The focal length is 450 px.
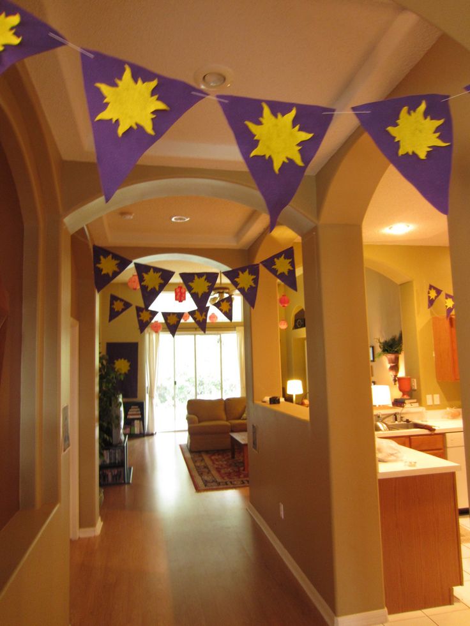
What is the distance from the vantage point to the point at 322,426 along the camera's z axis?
2.89 meters

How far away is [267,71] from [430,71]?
684mm

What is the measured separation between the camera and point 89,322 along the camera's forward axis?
437 centimetres

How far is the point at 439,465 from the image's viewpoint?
2.94 metres

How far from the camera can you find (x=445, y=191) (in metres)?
1.41

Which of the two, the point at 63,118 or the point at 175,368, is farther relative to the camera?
the point at 175,368

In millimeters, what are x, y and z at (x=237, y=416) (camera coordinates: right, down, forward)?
(53, 1917, 8430)

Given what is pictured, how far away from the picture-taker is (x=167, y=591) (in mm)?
3137

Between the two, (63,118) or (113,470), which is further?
(113,470)

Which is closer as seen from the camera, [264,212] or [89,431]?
[264,212]

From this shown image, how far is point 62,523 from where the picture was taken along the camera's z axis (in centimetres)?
260

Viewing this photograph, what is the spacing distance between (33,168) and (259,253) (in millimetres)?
2556

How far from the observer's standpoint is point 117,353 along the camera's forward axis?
9.80m

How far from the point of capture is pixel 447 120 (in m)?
1.44

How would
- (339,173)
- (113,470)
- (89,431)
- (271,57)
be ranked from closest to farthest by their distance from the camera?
(271,57) < (339,173) < (89,431) < (113,470)

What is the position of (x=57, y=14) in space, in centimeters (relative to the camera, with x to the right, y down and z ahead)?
(-66, -111, 168)

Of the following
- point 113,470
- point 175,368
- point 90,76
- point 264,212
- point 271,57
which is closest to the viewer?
point 90,76

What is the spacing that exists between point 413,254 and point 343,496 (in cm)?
344

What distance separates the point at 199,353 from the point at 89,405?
6.23m

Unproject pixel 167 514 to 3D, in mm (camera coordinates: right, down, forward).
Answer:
(-704, 2102, 4754)

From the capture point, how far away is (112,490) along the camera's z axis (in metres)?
5.62

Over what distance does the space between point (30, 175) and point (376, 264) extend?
160 inches

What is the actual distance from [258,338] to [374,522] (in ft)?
7.68
